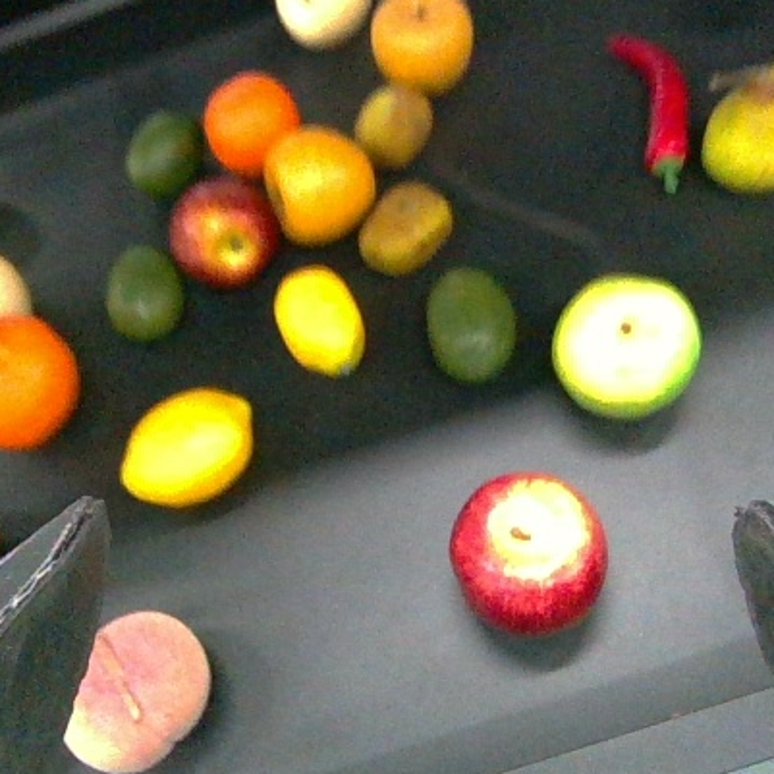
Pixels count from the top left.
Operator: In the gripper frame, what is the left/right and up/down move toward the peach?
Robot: 12.8 cm left, 29.7 cm down
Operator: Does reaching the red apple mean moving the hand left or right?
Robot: right
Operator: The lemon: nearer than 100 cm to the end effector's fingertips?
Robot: yes
